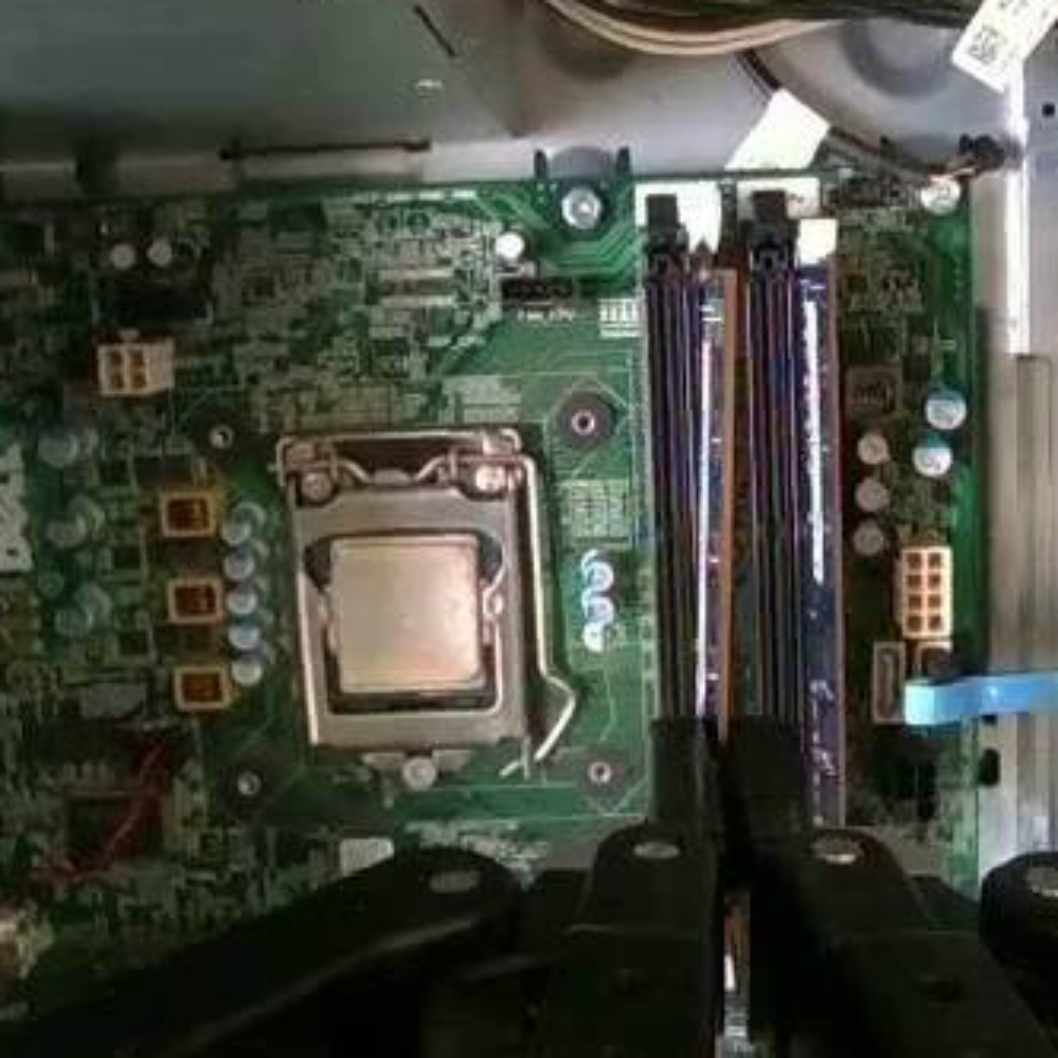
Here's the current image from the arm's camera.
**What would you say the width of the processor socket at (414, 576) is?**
2.0 inches.

